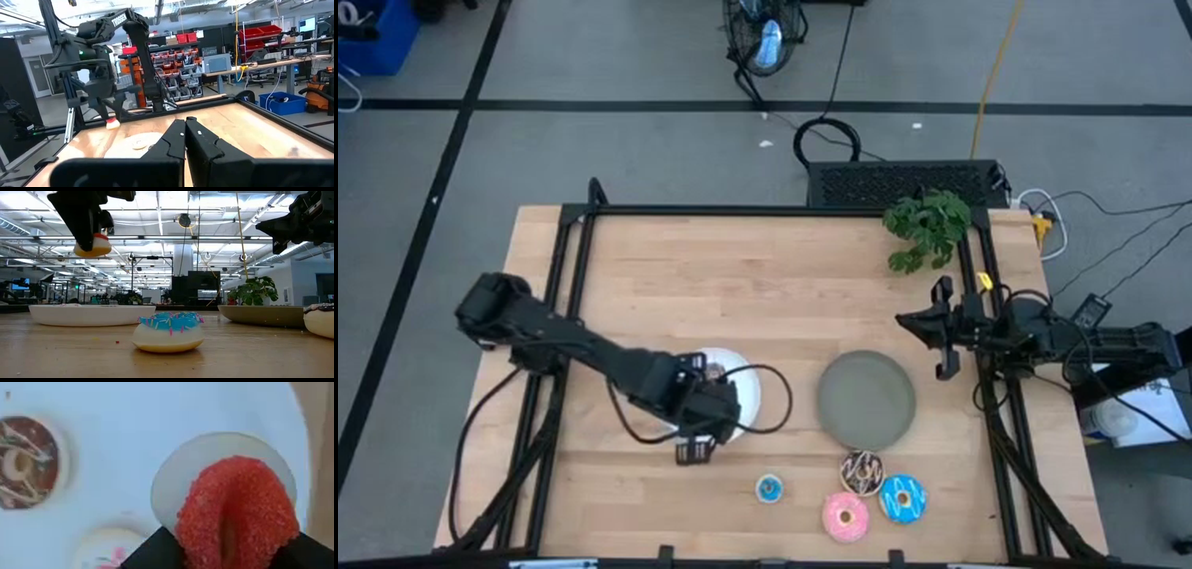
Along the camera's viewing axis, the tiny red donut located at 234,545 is 9.4 centimeters out.
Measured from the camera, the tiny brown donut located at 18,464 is 19.8 centimeters away.
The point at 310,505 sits 20.7 centimeters from the camera.
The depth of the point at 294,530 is 8.9 centimeters.
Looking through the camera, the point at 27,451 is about 19.3 centimeters away.
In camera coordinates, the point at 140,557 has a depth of 8.1 centimeters.
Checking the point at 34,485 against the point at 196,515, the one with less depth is the point at 196,515.
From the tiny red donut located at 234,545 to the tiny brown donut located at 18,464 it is 13.9 centimeters.
